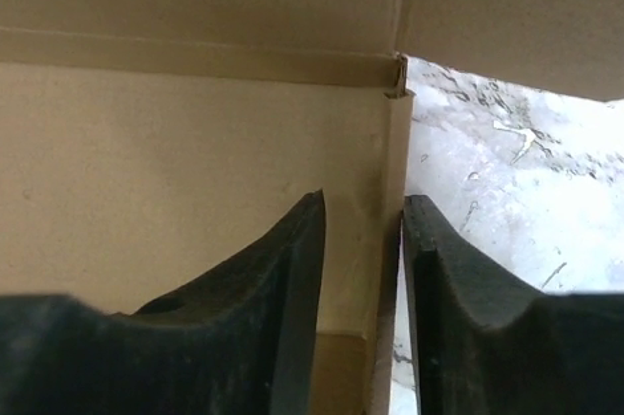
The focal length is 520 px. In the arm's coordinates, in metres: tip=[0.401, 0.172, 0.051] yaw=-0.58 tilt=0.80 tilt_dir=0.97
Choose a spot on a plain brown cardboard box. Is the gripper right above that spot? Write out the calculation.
Plain brown cardboard box: pixel (156, 102)
Spot straight below the gripper: (364, 183)
Offset right in the image ≈ -0.070 m
Offset up in the image ≈ 0.029 m
Image right, in the arm's axes = (cos(yaw), sin(yaw)) = (cos(-0.58), sin(-0.58)) = (0.836, -0.548)
Image up, in the arm's axes = (-sin(yaw), cos(yaw)) = (0.548, 0.836)
Move = offset right × image right + offset up × image up = -0.070 × (0.836, -0.548) + 0.029 × (0.548, 0.836) = (-0.043, 0.063) m
New position = tip + move = (0.401, 0.172) + (-0.043, 0.063) = (0.358, 0.235) m
Distance to move = √((-0.043)² + 0.063²) = 0.076 m
Lined up (within 0.02 m)? 0.076 ≥ 0.02, so no
